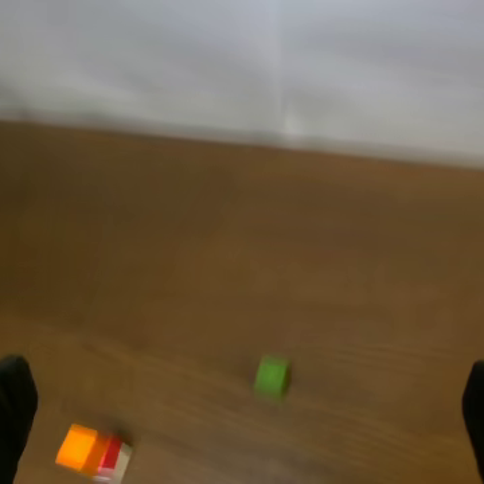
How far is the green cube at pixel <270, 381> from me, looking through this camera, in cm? ~42.3 centimeters
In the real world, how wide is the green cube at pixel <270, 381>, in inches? ~1.2 inches
